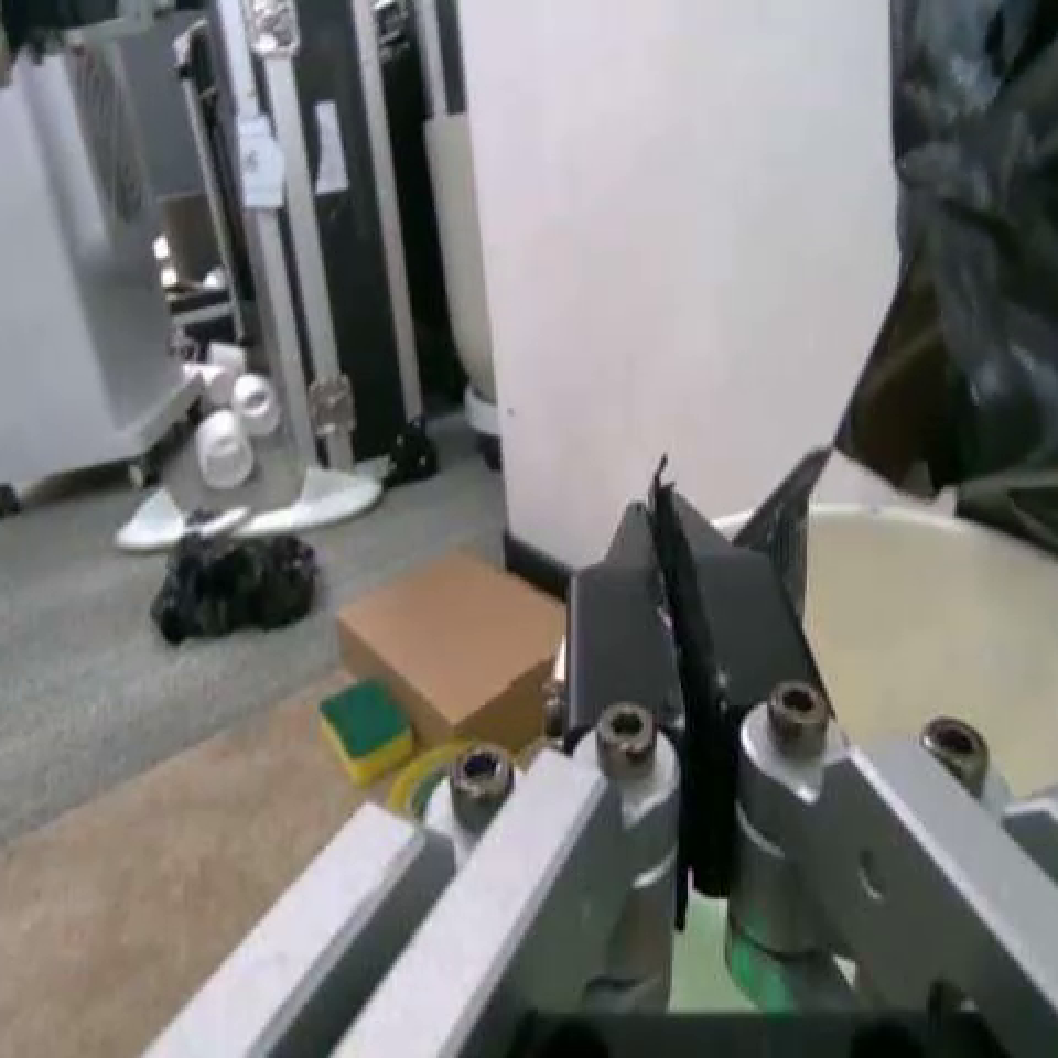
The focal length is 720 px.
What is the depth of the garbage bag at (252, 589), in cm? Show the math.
Physical size ≈ 21.6 cm
Edges: (162, 589), (316, 589)
Apparent size = 316 − 162 = 154 px
Distance from the camera = focal length × physical size / apparent size = 720 × 21.6 / 154 = 101.0 cm
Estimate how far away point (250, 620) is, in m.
0.999
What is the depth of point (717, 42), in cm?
58.2
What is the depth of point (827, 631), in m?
0.421
